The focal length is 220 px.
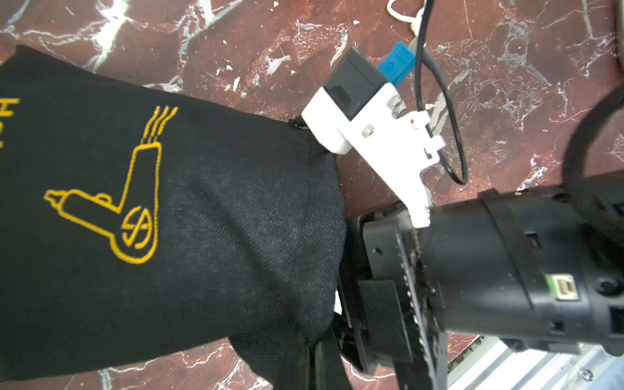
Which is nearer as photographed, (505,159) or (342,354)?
(342,354)

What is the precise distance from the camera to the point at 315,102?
125 mm

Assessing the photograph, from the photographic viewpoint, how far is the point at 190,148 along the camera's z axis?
126 mm

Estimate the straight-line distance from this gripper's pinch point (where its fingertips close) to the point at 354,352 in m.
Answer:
0.03

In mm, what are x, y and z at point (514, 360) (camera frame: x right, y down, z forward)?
(197, 151, 211)

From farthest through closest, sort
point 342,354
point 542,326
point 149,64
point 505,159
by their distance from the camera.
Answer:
point 505,159 → point 149,64 → point 342,354 → point 542,326

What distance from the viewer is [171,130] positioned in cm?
13.2

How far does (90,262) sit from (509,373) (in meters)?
0.35

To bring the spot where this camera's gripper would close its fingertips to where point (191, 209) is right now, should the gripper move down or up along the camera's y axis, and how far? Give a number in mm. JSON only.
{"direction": "up", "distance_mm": 43}

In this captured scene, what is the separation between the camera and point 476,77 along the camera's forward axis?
0.21 metres

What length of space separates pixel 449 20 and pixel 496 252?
0.23m

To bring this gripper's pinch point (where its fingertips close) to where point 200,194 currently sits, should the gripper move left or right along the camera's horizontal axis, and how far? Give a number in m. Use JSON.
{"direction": "left", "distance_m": 0.060}

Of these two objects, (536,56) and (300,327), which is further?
(536,56)

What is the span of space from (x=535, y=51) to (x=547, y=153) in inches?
3.86

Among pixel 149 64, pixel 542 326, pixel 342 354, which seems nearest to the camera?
pixel 542 326

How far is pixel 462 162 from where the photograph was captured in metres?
0.19

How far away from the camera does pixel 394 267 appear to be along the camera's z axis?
0.265 feet

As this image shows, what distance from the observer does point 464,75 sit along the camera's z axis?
0.21 metres

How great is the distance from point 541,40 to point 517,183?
0.14m

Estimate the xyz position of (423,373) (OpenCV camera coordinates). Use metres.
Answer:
(0.039, 0.059, 0.077)

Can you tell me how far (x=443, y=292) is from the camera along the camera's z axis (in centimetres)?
9.2

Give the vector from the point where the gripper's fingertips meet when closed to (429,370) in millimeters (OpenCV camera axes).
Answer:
(41, 7, -19)

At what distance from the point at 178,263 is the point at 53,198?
0.260 feet

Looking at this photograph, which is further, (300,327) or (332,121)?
(332,121)

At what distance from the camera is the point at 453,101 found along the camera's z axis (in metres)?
0.21

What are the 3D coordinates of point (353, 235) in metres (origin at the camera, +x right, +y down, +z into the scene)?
(0.019, 0.018, 0.100)

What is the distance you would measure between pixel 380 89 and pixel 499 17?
0.735 feet
